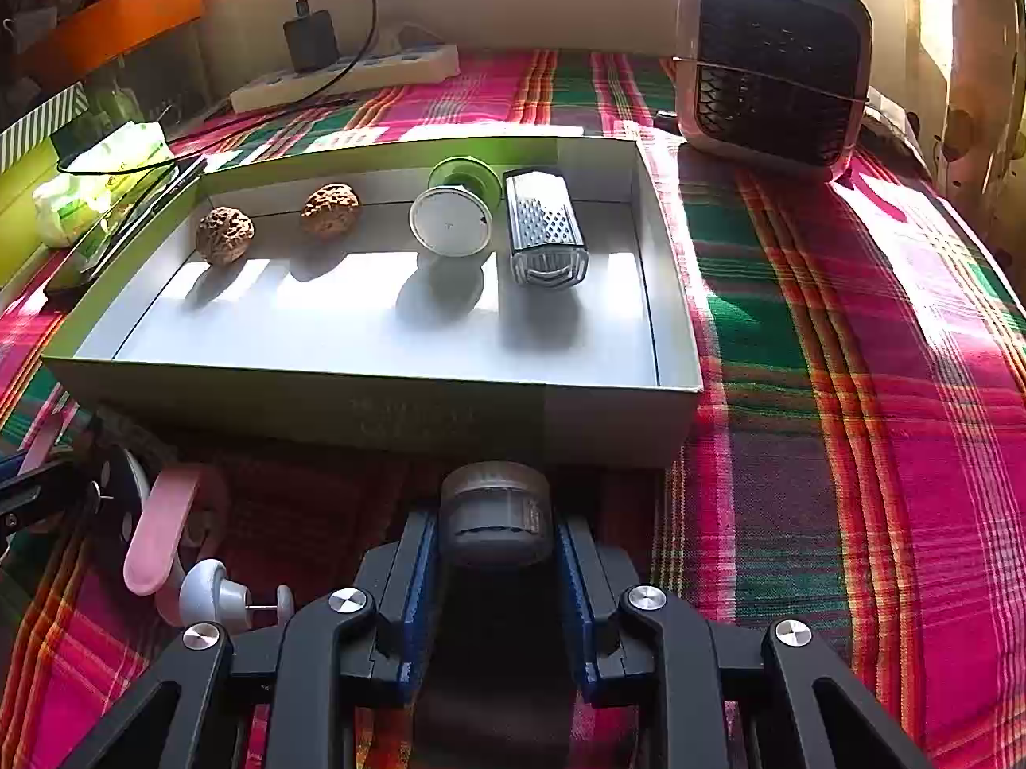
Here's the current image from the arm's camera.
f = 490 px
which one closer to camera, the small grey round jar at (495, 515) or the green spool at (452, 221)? the small grey round jar
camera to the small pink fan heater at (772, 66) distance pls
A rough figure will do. 8 inches
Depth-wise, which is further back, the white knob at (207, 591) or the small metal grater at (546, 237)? the small metal grater
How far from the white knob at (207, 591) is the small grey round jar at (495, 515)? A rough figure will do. 3 inches
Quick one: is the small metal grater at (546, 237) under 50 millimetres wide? yes
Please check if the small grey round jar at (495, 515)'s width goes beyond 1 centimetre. yes
